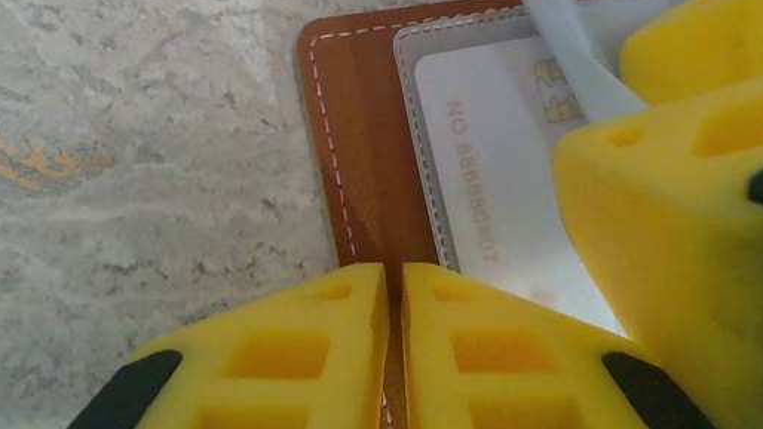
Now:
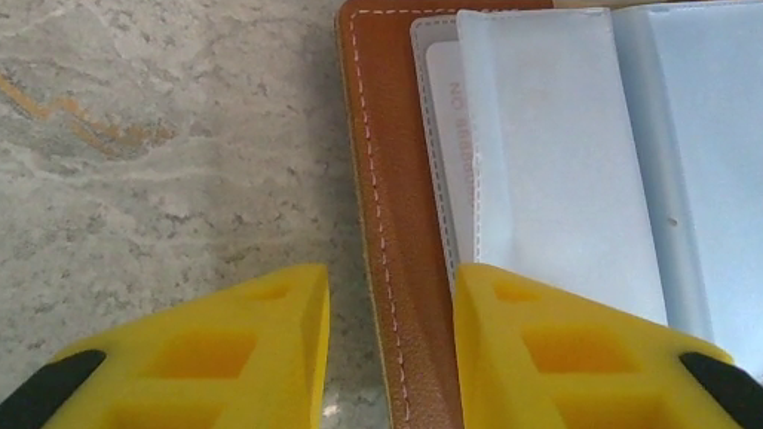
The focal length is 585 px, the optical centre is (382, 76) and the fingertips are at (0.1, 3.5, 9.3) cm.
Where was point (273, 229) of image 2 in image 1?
[245, 279]
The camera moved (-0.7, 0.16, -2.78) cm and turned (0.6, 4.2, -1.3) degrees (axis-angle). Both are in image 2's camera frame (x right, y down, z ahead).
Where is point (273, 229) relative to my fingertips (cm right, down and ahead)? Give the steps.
Match in image 1: (245, 279)
Lens distortion: small
Corrected for the turn = (245, 279) rotated by (-0.6, -4.2, 1.3) degrees = (193, 286)
Disparity in x = 193 - 273 = -80 px
Pixels from centre = 193 - 382 = -189 px
Depth = (focal length * move right - pixels from centre * move ahead) / disparity = (585 * (-0.7) - (-189) * (-2.78)) / (-80) = (-409.5 - 525.42) / (-80) = -934.92 / (-80) = 11.7 cm
Right of the camera = (x - centre x) * depth / focal length = (273 - 382) * 11.7 / 585 = -2.2 cm
Down from the camera = (y - centre y) * depth / focal length = (229 - 76) * 11.7 / 585 = 3.1 cm
Offset = (right, down, depth) - fingertips = (-2.2, 3.1, 11.7) - (0.1, 3.5, 9.3) = (-2.3, -0.4, 2.4) cm
Between the fingers? no
